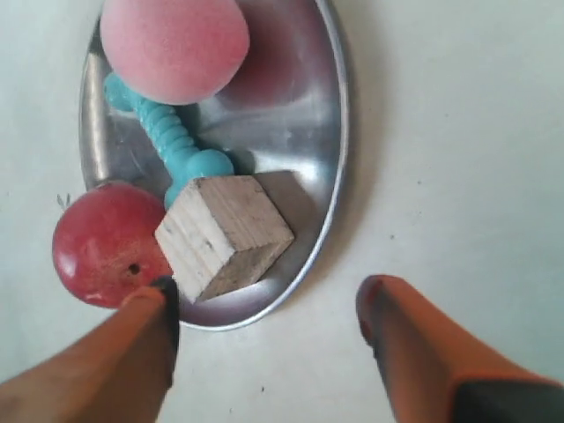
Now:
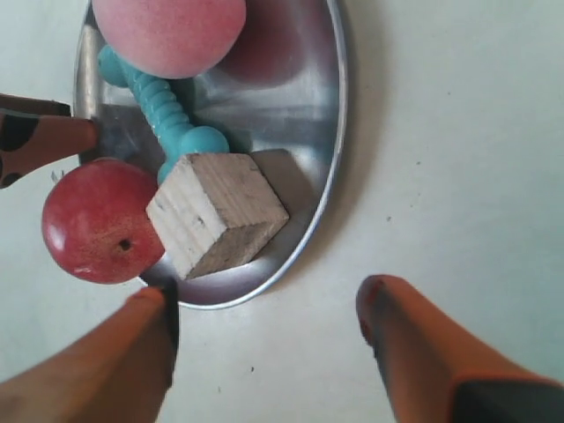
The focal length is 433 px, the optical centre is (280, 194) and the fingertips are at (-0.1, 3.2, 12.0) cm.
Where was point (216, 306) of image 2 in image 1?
[225, 327]
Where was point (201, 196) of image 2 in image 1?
[209, 219]
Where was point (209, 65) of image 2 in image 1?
[214, 92]
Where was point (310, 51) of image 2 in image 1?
[312, 77]
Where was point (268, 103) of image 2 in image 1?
[270, 124]
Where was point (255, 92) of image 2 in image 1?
[257, 114]
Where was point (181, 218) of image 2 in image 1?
[190, 242]
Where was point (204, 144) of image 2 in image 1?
[209, 167]
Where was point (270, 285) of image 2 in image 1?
[278, 305]
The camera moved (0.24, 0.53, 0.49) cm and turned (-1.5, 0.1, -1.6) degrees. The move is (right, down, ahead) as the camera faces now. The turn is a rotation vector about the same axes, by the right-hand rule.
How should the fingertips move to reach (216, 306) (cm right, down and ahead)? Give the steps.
Same point in image 1: (225, 327)
Lens distortion: small
Corrected for the turn = (225, 327) rotated by (1.5, -0.1, 1.6) degrees = (221, 313)
Parallax in y = 313 − 306 = 7 px, too small to triangulate
Depth by eye ≈ 27.2 cm
Right of the camera = (x − centre x) × depth / focal length = (216 − 280) × 27.2 / 433 = -4.0 cm
Down from the camera = (y − centre y) × depth / focal length = (306 − 194) × 27.2 / 433 = 7.0 cm
From the fingertips = (right, down, depth) − fingertips = (-4.0, 7.0, 27.2) − (-0.1, 3.2, 12.0) = (-3.9, 3.8, 15.2) cm
Between the fingers? no
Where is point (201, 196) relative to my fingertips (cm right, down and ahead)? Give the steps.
Same point in image 1: (209, 219)
Lens distortion: small
Corrected for the turn = (209, 219) rotated by (1.5, -0.1, 1.6) degrees = (208, 206)
Parallax in y = 206 − 196 = 10 px
Pixels from centre = 206 − 194 = 12 px
Depth = (focal length × move down − pixels from centre × move ahead) / parallax = (433 × 0.53 − 12 × 0.49) / 10 = (229.49 − 5.88) / 10 = 223.61 / 10 = 22.4 cm
Right of the camera = (x − centre x) × depth / focal length = (201 − 280) × 22.4 / 433 = -4.1 cm
Down from the camera = (y − centre y) × depth / focal length = (196 − 194) × 22.4 / 433 = 0.1 cm
From the fingertips = (right, down, depth) − fingertips = (-4.1, 0.1, 22.4) − (-0.1, 3.2, 12.0) = (-4.0, -3.1, 10.4) cm
Between the fingers? no
